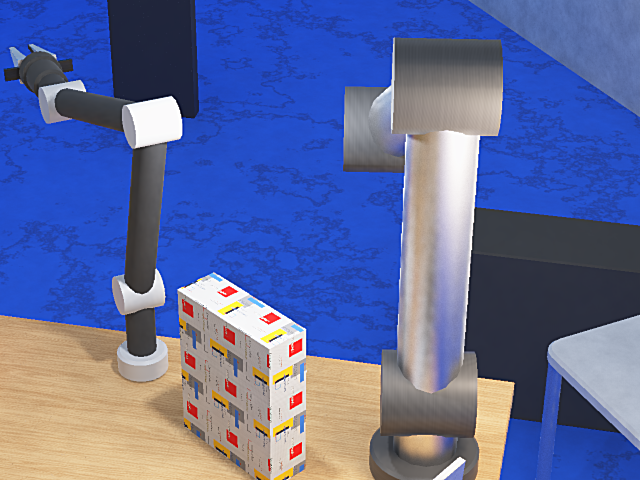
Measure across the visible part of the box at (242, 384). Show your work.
Actual size ≈ 23.3 cm
Edge pixels: (242, 290), (242, 468)
Size in pixels = 468 - 290 = 178 px
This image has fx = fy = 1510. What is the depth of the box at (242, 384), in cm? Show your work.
Depth = focal length * actual size / size in pixels = 1510 * 23.3 / 178 = 197.7 cm
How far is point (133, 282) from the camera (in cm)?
200.2
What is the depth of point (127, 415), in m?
2.022
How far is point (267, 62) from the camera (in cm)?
490.8
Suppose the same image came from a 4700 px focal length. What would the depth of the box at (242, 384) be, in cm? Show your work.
Depth = focal length * actual size / size in pixels = 4700 * 23.3 / 178 = 615.2 cm
